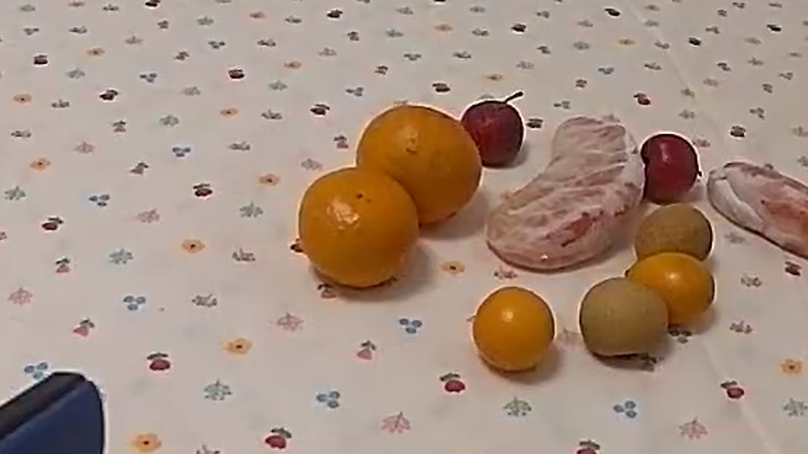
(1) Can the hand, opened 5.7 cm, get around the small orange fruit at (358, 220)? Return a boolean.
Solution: True
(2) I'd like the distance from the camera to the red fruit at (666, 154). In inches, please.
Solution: Approximately 16.1 in.
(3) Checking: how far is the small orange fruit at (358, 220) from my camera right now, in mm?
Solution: Approximately 339 mm.
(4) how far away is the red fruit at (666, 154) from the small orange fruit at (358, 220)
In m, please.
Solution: Approximately 0.131 m.
